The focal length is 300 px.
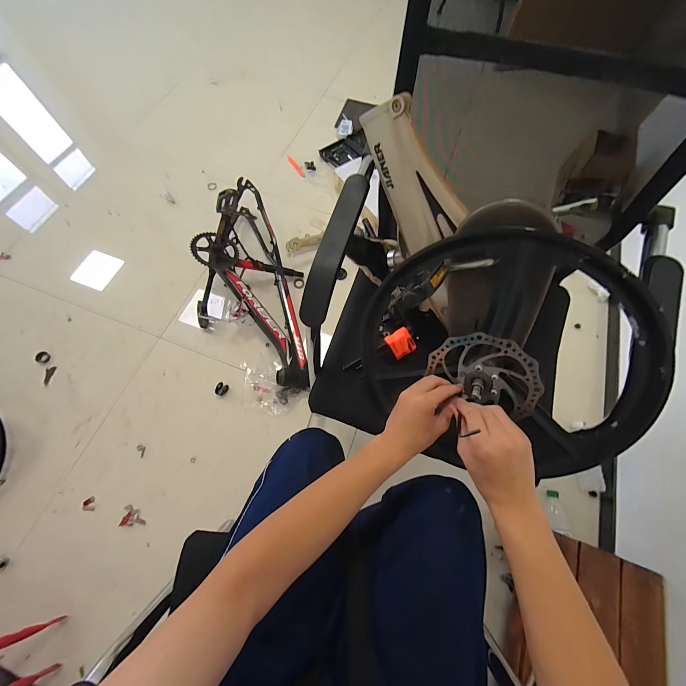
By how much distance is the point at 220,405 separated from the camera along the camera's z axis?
3.365ft

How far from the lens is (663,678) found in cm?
63.7

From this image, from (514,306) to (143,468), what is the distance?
1.130 meters

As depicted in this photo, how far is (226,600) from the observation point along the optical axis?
0.856 ft

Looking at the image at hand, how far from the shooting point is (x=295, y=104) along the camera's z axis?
1.642 m

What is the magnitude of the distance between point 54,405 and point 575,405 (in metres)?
1.884

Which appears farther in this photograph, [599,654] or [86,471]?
[86,471]

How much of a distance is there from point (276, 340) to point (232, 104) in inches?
57.24

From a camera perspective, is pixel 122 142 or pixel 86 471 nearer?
pixel 86 471

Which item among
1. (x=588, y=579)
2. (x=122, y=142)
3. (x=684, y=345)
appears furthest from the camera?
(x=122, y=142)

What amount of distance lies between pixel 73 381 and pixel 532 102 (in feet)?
7.725

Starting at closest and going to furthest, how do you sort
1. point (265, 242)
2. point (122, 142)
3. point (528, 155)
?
point (265, 242) → point (122, 142) → point (528, 155)

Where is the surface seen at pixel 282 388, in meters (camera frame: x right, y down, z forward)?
(-0.204, 0.155, 1.002)

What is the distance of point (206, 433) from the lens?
3.239 ft

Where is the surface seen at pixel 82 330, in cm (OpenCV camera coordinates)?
(-99.8, -5.0, 113.0)

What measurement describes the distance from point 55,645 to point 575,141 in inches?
103.83

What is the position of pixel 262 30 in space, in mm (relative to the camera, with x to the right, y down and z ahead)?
(-508, -1961, 1852)

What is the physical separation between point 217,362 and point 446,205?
91.6cm

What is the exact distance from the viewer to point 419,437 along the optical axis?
0.395m

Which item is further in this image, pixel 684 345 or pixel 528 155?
pixel 528 155

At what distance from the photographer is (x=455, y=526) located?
45.5cm

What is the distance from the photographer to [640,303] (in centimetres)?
33.9

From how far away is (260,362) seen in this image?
105.9cm
